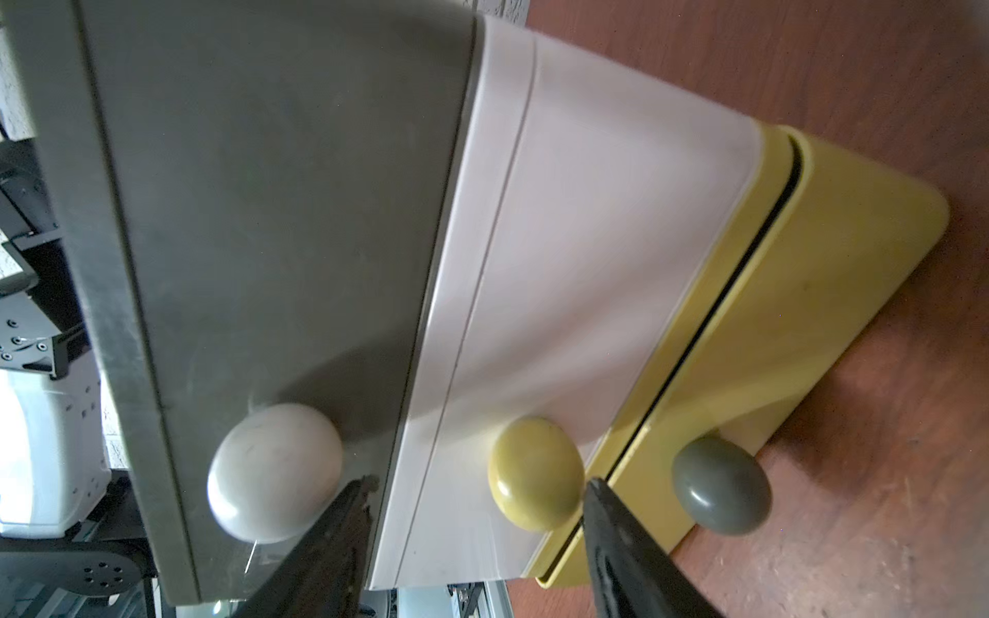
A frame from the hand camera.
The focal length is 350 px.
> Alignment to the white knob at (273, 471), two components please: lateral and vertical. Answer in m. Roughly is fine. Answer in a sentence.
0.04 m left and 0.03 m up should do it.
> Which side would I find the grey knob at (720, 484) on relative to my fingers, left or right? Answer in a sentence.
It's right for the grey knob at (720, 484).
> What's the depth to the white knob at (273, 471) (m)? Roughly is fine. Answer in a sentence.
It's roughly 0.07 m from the lens.
